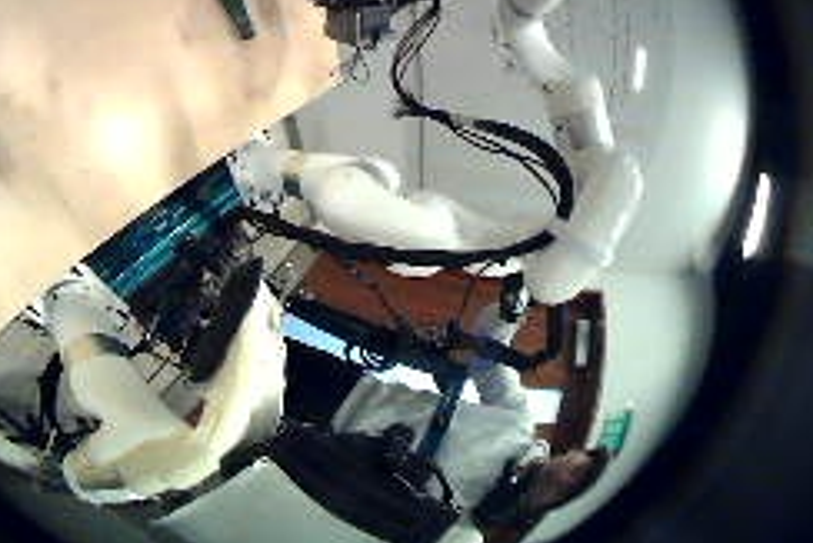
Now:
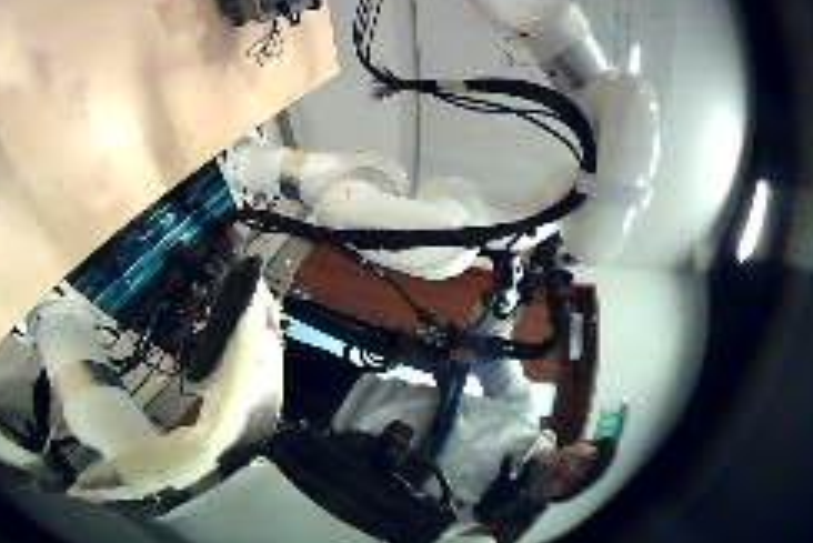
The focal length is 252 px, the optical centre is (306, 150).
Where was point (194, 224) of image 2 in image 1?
[203, 219]
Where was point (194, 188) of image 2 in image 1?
[204, 185]
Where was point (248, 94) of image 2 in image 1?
[257, 101]
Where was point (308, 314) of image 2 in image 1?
[311, 314]
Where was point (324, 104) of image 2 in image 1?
[331, 112]
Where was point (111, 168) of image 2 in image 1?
[131, 162]
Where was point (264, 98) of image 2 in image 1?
[272, 104]
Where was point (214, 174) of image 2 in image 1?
[223, 173]
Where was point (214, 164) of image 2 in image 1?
[224, 164]
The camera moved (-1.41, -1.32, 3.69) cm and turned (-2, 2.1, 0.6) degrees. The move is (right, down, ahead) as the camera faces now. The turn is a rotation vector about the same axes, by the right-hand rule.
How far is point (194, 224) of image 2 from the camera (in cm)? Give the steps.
Match in image 1: (203, 219)
Lens distortion: too large to triangulate
Estimated depth ≈ 43.3 cm
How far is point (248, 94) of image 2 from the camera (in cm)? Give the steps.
Match in image 1: (257, 101)
Lens distortion: small
Corrected for the turn = (257, 101) rotated by (2, -2.1, -0.6) degrees = (246, 92)
Shift in x = 246 - 248 = -2 px, too small to triangulate
Estimated depth ≈ 44.8 cm
